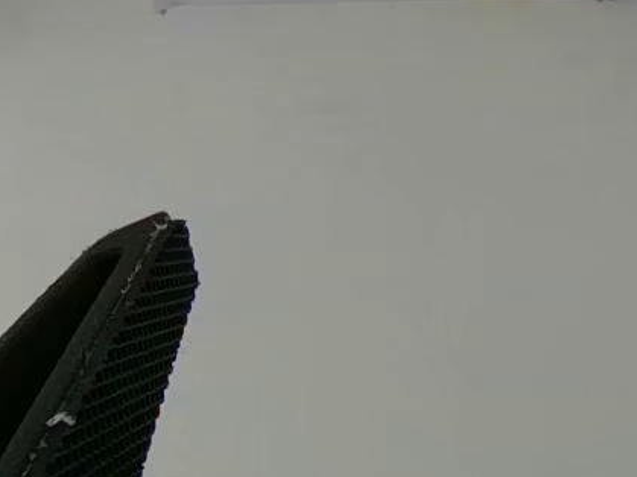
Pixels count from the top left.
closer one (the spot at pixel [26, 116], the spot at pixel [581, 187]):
The spot at pixel [581, 187]
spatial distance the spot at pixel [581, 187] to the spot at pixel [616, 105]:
6.5 centimeters
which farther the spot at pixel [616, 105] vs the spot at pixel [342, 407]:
The spot at pixel [616, 105]
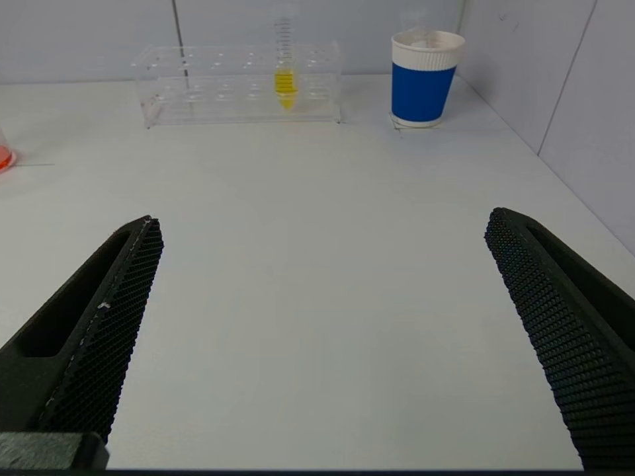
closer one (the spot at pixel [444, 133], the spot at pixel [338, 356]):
The spot at pixel [338, 356]
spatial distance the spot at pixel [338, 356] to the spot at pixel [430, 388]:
5.4 centimeters
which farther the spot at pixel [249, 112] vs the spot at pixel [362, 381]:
The spot at pixel [249, 112]
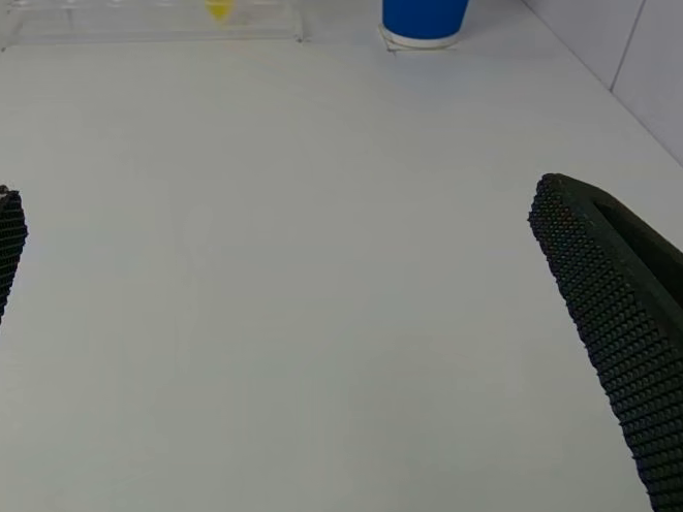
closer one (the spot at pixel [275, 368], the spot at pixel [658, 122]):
The spot at pixel [275, 368]
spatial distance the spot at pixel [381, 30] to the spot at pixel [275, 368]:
33.5 centimeters
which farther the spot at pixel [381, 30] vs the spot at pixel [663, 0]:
The spot at pixel [381, 30]
